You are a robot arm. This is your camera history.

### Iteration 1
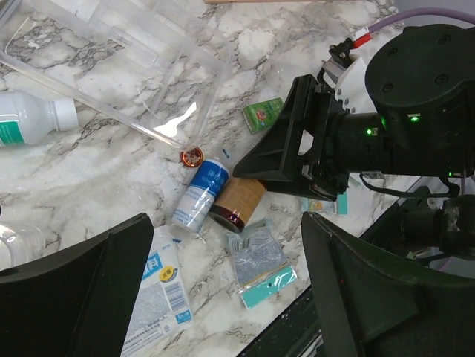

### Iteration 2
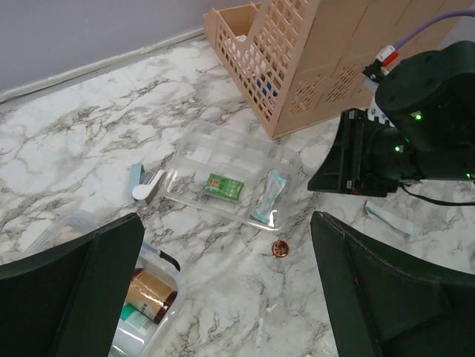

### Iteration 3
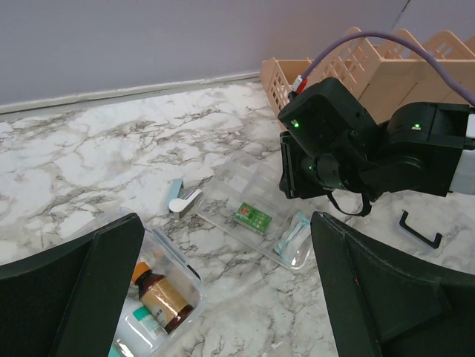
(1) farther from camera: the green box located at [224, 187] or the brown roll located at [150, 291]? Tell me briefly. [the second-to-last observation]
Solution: The green box is further away.
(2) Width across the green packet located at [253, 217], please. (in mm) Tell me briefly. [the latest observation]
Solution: The green packet located at [253, 217]: about 37 mm.
